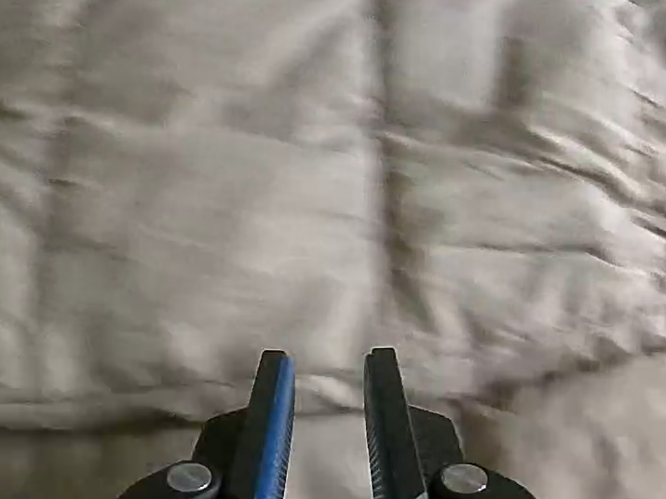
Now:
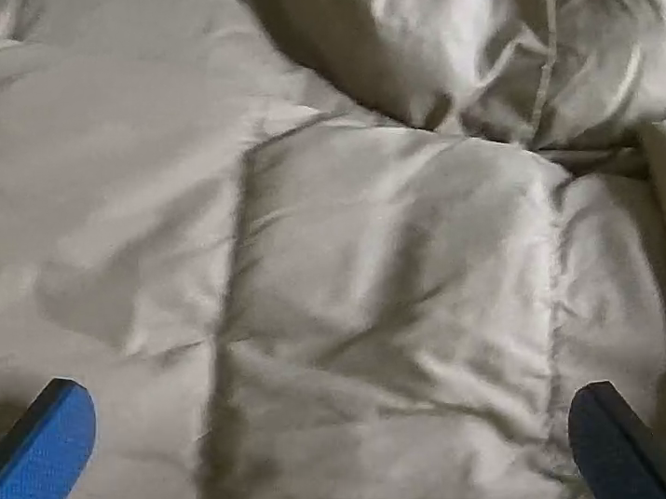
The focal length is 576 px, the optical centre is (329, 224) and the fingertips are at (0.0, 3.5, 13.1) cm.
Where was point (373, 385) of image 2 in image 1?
[505, 152]
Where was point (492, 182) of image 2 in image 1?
[568, 5]
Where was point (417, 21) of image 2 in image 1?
out of view
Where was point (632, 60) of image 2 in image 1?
out of view
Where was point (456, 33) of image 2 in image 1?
out of view
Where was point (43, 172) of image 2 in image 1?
[211, 20]
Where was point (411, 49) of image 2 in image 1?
out of view
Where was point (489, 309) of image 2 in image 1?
[585, 95]
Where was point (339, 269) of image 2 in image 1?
[461, 72]
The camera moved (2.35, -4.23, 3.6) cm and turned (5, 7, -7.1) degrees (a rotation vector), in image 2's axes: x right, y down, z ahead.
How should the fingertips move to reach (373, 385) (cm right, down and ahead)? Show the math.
In image 1: (505, 152)
Lens distortion: small
Corrected for the turn = (505, 152) rotated by (-5, -7, 7.1) degrees = (434, 221)
Parallax in y = 221 - 385 = -164 px
Pixels from centre = 221 - 224 = -3 px
Depth = (focal length × move down - pixels from centre × move ahead) / parallax = (576 × (-4.23) - (-3) × 3.6) / (-164) = (-2436.48 - (-10.8)) / (-164) = -2425.68 / (-164) = 14.8 cm
Right of the camera ≈ 1.2 cm
Down from the camera ≈ 4.3 cm
Offset = (right, down, depth) - fingertips = (1.2, 4.3, 14.8) - (0.0, 3.5, 13.1) = (1.2, 0.8, 1.7) cm
Between the fingers? maybe
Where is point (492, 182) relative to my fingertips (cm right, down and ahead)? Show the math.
In image 1: (568, 5)
Lens distortion: too large to triangulate
Estimated depth ≈ 17.7 cm
Right of the camera ≈ 5.2 cm
Down from the camera ≈ -1.3 cm
Offset = (right, down, depth) - fingertips = (5.2, -1.3, 17.7) - (0.0, 3.5, 13.1) = (5.2, -4.8, 4.6) cm
Between the fingers? no
